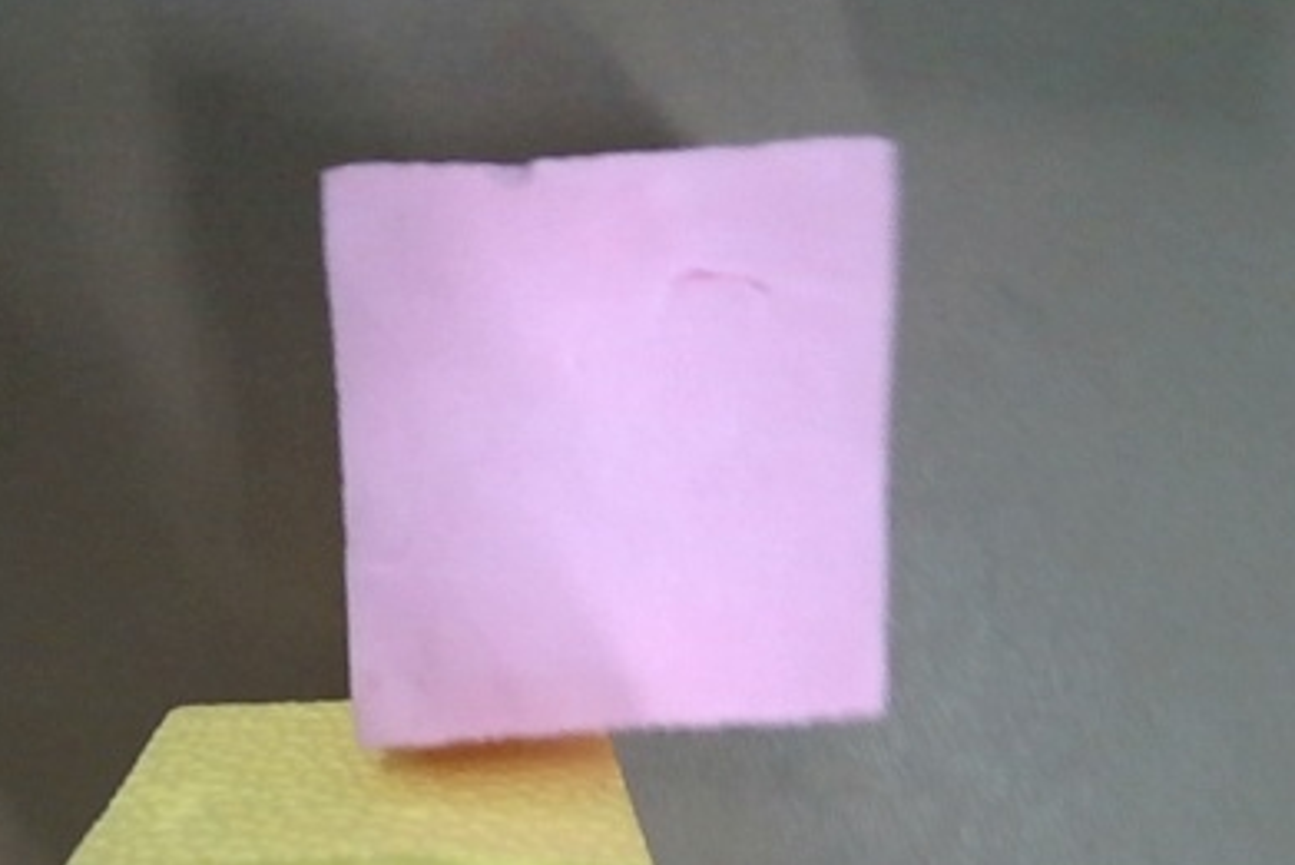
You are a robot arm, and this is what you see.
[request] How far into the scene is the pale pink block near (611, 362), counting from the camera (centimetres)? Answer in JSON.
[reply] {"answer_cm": 13.4}
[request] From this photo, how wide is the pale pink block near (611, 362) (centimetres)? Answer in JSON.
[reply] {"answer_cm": 5.8}
